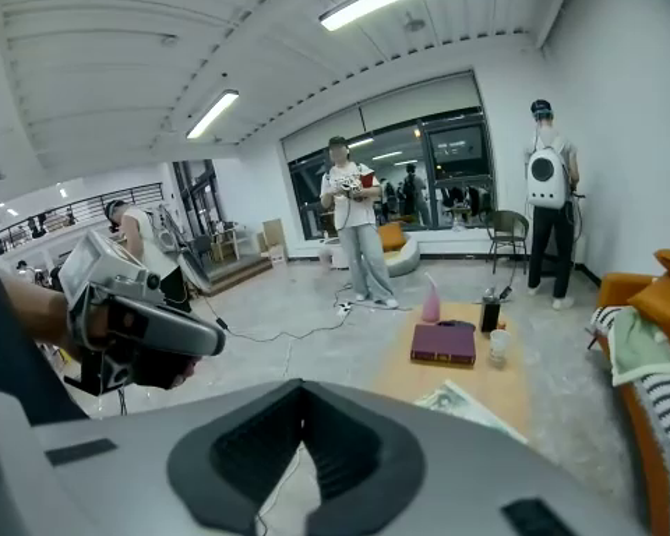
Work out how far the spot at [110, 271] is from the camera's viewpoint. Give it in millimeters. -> About 136 millimeters
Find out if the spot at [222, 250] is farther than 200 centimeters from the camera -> Yes
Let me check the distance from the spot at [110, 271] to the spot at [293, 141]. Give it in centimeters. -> About 445.2 centimeters
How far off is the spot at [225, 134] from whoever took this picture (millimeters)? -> About 3392 millimeters
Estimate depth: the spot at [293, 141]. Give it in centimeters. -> About 378.9 centimeters
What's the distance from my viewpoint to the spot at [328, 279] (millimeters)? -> About 3077 millimeters
